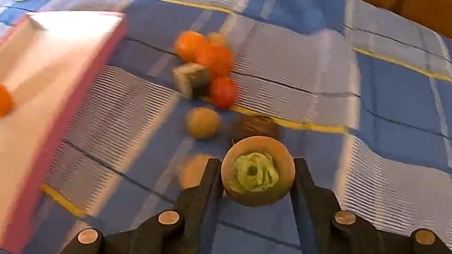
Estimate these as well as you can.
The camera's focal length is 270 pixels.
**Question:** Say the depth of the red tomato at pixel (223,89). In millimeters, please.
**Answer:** 247

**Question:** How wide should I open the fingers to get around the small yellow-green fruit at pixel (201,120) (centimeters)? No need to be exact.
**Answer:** 3

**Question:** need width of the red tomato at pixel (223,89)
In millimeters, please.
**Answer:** 26

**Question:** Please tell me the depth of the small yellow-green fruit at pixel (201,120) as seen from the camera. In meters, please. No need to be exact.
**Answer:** 0.22

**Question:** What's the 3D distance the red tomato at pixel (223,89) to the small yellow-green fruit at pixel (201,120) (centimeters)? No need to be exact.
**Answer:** 4

